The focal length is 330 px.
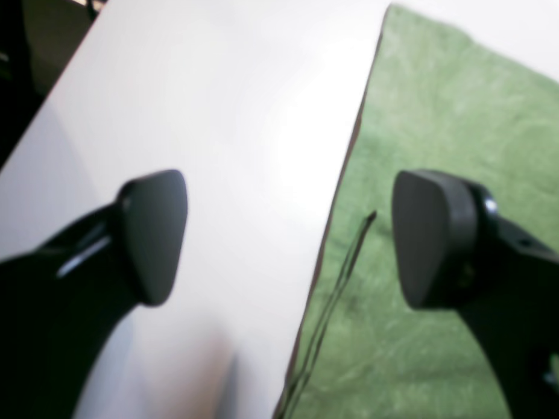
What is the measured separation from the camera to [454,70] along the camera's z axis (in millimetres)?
269

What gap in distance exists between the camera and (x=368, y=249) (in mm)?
221

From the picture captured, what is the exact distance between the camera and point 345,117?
24.7 cm

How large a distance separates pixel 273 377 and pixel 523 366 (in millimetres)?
159

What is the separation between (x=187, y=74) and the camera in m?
0.241

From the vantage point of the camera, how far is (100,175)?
216 millimetres

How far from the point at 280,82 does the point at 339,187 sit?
92 mm

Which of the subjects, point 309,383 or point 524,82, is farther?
point 524,82

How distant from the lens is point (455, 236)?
0.070 m

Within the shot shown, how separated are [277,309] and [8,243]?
0.165 m

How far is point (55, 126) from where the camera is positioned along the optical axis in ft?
0.725

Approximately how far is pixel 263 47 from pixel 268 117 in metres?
0.059

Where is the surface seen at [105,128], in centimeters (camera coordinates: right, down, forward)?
(-11.6, -5.5, 22.4)

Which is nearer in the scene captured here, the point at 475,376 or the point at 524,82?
the point at 475,376

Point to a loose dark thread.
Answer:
(350, 255)

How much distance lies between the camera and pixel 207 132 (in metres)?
0.231

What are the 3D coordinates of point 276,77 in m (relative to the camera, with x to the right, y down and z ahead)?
(-0.002, -0.100, 0.248)
